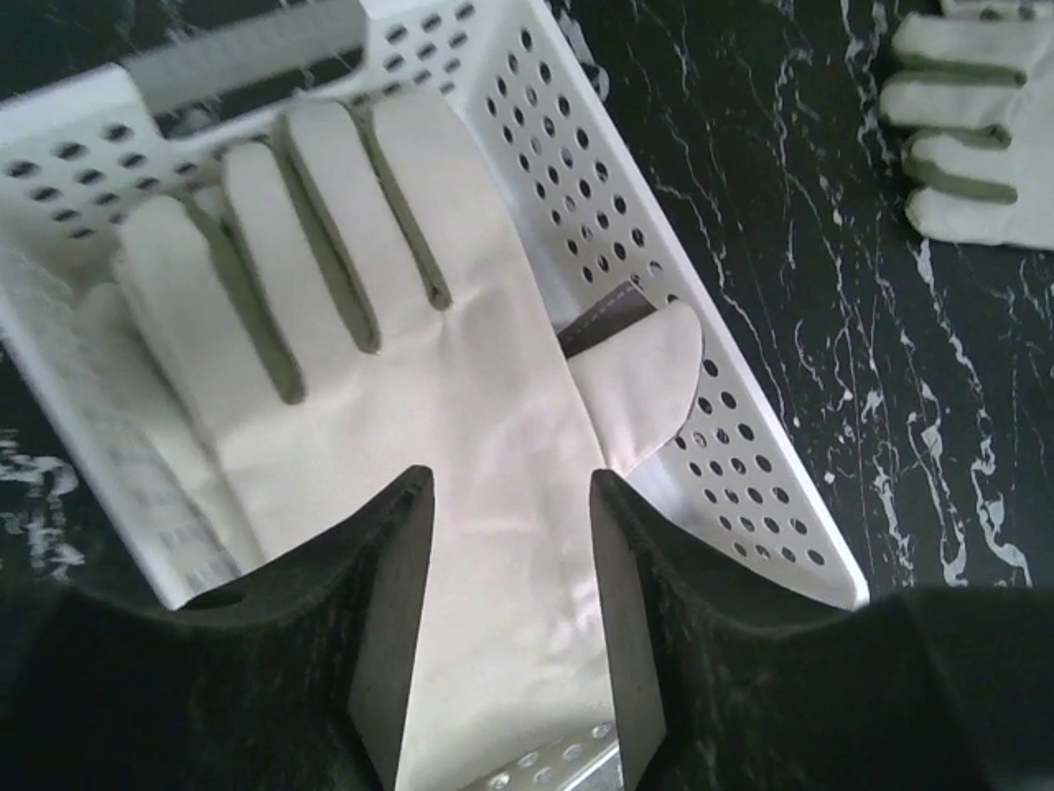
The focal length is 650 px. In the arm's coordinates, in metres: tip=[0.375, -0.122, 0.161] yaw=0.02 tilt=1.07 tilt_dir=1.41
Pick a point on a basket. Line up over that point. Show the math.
Basket: at (86, 149)
Going straight down, the gripper lands at: (410, 497)
Error right in the image ≈ -0.118 m
Error up in the image ≈ 0.107 m
Image right, in the arm's axes = (cos(yaw), sin(yaw)) = (cos(0.02), sin(0.02)) = (1.000, 0.020)
Image up, in the arm's axes = (-sin(yaw), cos(yaw)) = (-0.020, 1.000)
Move = error right × image right + error up × image up = -0.118 × (1.000, 0.020) + 0.107 × (-0.020, 1.000) = (-0.120, 0.105) m
New position = tip + move = (0.375, -0.122) + (-0.120, 0.105) = (0.255, -0.017) m
Length of the move = √((-0.120)² + 0.105²) = 0.159 m
Already lined up (within 0.02 m)? 0.159 ≥ 0.02, so no
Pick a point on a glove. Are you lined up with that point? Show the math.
Glove: at (368, 338)
Going straight down, the gripper lands at: (410, 497)
Error right in the image ≈ -0.025 m
Error up in the image ≈ 0.060 m
Image right, in the arm's axes = (cos(yaw), sin(yaw)) = (cos(0.02), sin(0.02)) = (1.000, 0.020)
Image up, in the arm's axes = (-sin(yaw), cos(yaw)) = (-0.020, 1.000)
Move = error right × image right + error up × image up = -0.025 × (1.000, 0.020) + 0.060 × (-0.020, 1.000) = (-0.026, 0.059) m
New position = tip + move = (0.375, -0.122) + (-0.026, 0.059) = (0.349, -0.063) m
Length of the move = √((-0.026)² + 0.059²) = 0.064 m
Lined up (within 0.02 m)? 0.064 ≥ 0.02, so no
